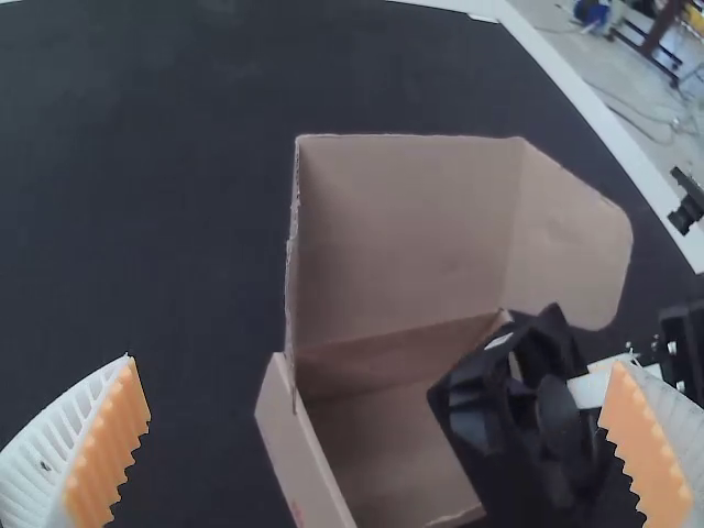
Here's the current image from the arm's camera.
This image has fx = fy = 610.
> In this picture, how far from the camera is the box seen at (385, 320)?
~374mm
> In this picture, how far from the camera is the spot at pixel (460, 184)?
~357mm
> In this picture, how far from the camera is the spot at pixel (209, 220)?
~508mm
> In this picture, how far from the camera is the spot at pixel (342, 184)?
~320mm
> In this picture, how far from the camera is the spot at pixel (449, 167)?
~349mm
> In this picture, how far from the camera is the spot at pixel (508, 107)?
~823mm
